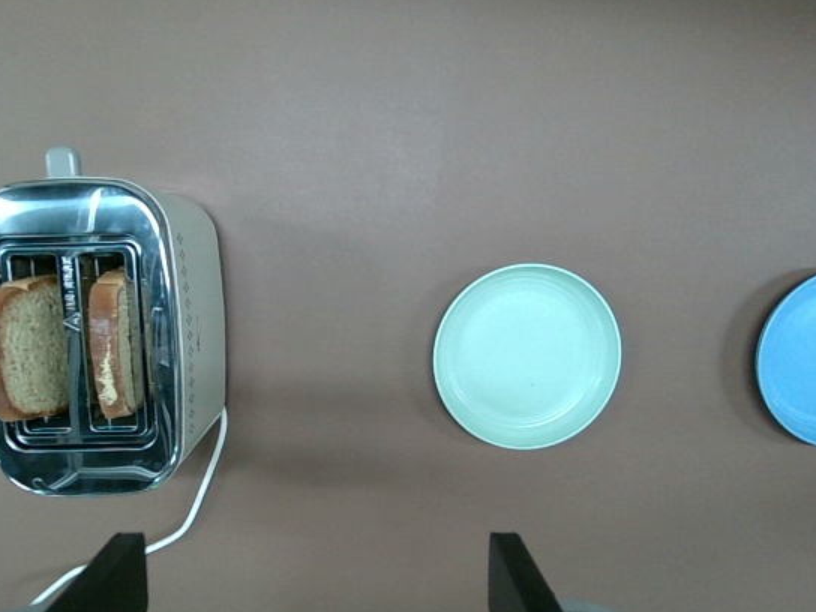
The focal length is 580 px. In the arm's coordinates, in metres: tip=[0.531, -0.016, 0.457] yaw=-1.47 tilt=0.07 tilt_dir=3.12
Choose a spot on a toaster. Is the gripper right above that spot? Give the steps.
Toaster: pixel (69, 225)
Going straight down, the gripper lands at: (349, 314)
Error right in the image ≈ -0.203 m
Error up in the image ≈ 0.097 m
Image right, in the arm's axes = (cos(yaw), sin(yaw)) = (cos(-1.47), sin(-1.47)) = (0.101, -0.995)
Image up, in the arm's axes = (-sin(yaw), cos(yaw)) = (0.995, 0.101)
Move = error right × image right + error up × image up = -0.203 × (0.101, -0.995) + 0.097 × (0.995, 0.101) = (0.076, 0.212) m
Target = tip + move = (0.531, -0.016) + (0.076, 0.212) = (0.607, 0.196) m
Distance to move = √(0.076² + 0.212²) = 0.225 m
Lined up (within 0.02 m)? 0.225 ≥ 0.02, so no
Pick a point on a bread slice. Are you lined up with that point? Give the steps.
Bread slice: pixel (18, 347)
Going straight down, the gripper lands at: (349, 314)
Error right in the image ≈ -0.236 m
Error up in the image ≈ 0.011 m, after correcting for the viewing angle (in raw pixels, the point is below the landing spot)
Image right, in the arm's axes = (cos(yaw), sin(yaw)) = (cos(-1.47), sin(-1.47)) = (0.101, -0.995)
Image up, in the arm's axes = (-sin(yaw), cos(yaw)) = (0.995, 0.101)
Move = error right × image right + error up × image up = -0.236 × (0.101, -0.995) + 0.011 × (0.995, 0.101) = (-0.013, 0.236) m
Target = tip + move = (0.531, -0.016) + (-0.013, 0.236) = (0.518, 0.220) m
Distance to move = √((-0.013)² + 0.236²) = 0.236 m
Lined up (within 0.02 m)? 0.236 ≥ 0.02, so no
